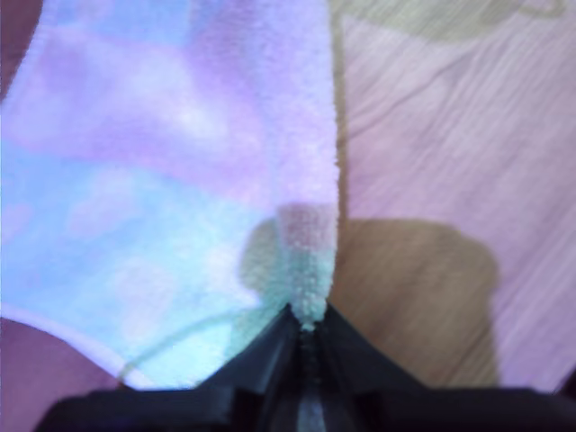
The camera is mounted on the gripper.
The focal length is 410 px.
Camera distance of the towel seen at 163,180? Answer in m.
0.183 m
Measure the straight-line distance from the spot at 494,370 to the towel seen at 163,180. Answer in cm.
15.0 cm
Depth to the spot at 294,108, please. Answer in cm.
18.0 cm
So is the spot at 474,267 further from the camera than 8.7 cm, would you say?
yes
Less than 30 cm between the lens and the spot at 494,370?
yes
